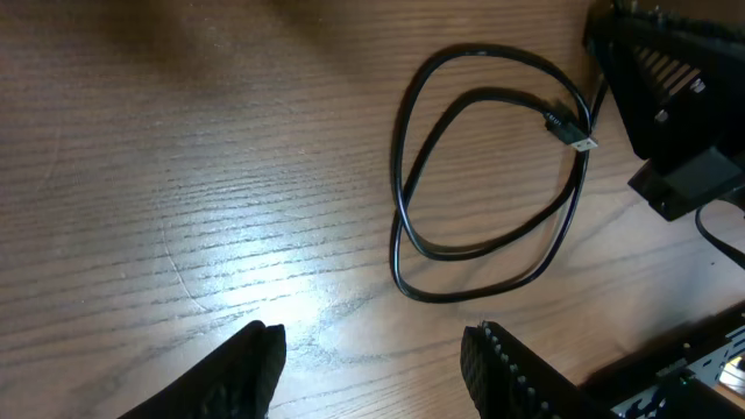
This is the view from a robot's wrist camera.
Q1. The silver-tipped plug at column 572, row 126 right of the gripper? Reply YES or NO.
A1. YES.

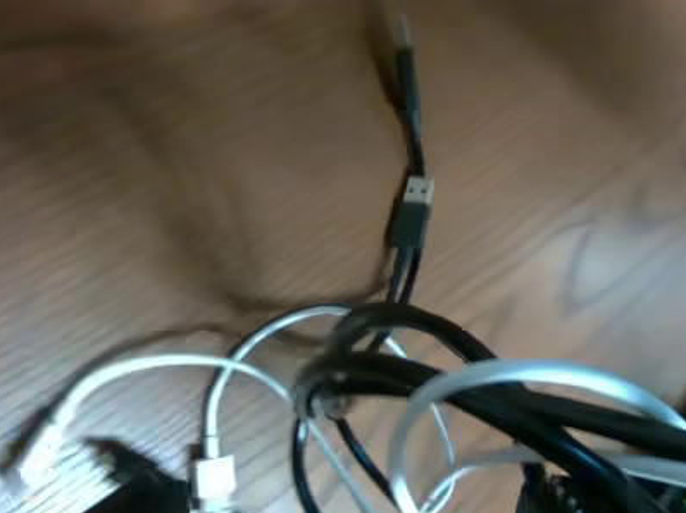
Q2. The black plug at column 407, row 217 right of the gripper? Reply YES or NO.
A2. YES.

